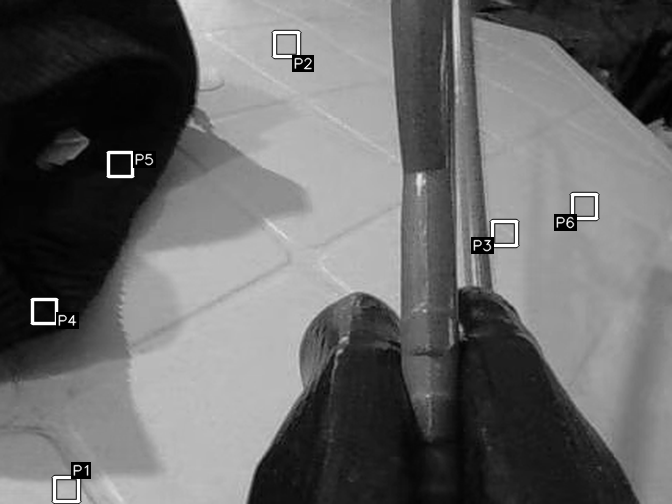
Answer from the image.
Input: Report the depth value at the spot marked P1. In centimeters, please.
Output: 13.8
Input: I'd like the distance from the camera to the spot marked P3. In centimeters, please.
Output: 29.6
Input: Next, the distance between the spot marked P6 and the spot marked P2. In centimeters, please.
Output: 23.4
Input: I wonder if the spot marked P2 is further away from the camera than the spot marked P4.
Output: Yep
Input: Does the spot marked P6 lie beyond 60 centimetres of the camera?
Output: Nope
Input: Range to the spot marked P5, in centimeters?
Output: 23.9
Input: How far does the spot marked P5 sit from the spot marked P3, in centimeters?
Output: 17.1
